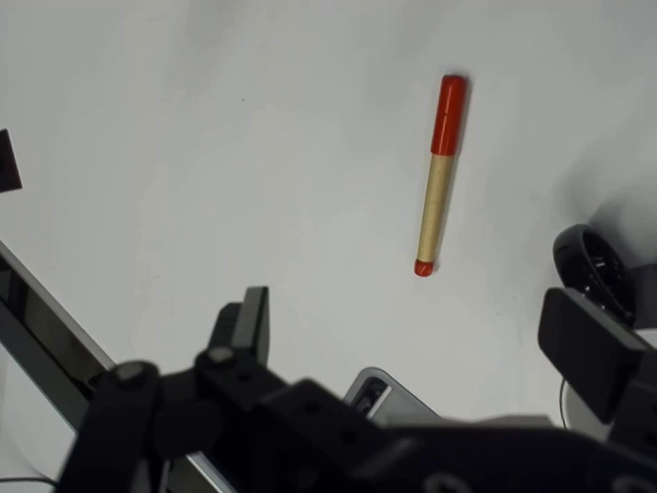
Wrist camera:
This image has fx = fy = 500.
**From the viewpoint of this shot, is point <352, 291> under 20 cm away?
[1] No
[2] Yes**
[1]

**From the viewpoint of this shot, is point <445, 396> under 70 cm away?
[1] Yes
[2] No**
[1]

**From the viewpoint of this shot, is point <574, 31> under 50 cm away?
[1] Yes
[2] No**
[1]

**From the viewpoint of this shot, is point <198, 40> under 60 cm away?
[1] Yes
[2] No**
[1]

